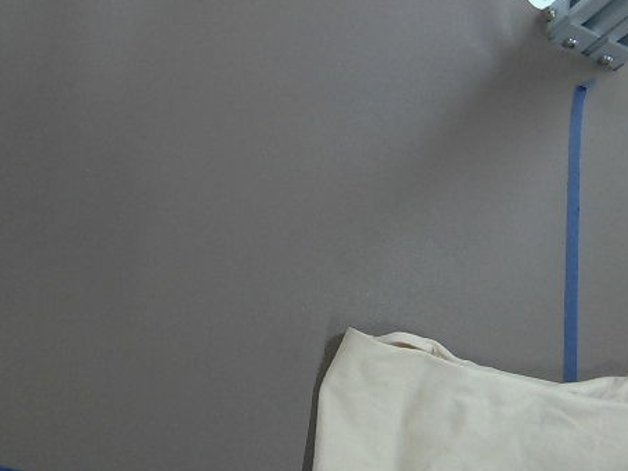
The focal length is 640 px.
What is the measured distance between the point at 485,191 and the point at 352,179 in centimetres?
9.4

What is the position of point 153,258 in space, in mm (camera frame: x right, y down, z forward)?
(-81, 12, 322)

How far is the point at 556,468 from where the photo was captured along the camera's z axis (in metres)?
0.355

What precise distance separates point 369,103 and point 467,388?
0.181m

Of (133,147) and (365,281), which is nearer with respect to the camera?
(133,147)

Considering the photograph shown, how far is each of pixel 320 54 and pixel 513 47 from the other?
0.157 metres

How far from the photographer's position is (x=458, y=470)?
0.330 metres

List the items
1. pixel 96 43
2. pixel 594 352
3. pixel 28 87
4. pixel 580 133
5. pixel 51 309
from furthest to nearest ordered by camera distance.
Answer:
pixel 580 133 > pixel 594 352 > pixel 96 43 > pixel 28 87 > pixel 51 309

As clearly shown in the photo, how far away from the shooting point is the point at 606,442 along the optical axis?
0.367 metres

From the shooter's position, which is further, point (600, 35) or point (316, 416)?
point (600, 35)

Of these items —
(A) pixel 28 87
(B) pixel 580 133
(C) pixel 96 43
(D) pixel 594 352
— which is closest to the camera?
(A) pixel 28 87

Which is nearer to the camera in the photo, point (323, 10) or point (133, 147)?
point (133, 147)

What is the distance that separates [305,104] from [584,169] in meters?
0.208

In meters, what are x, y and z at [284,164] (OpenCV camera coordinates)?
(-0.017, -0.041, 0.370)

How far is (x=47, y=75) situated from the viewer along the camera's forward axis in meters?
0.333

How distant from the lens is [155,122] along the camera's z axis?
347 millimetres

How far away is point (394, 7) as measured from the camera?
0.443 meters

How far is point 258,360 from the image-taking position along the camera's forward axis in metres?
0.325

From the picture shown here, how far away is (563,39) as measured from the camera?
0.484 metres

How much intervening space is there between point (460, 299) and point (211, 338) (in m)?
0.153

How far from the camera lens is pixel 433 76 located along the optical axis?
1.427 ft

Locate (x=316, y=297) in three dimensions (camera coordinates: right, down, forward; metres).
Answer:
(0.001, 0.033, 0.350)

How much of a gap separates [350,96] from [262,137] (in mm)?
69
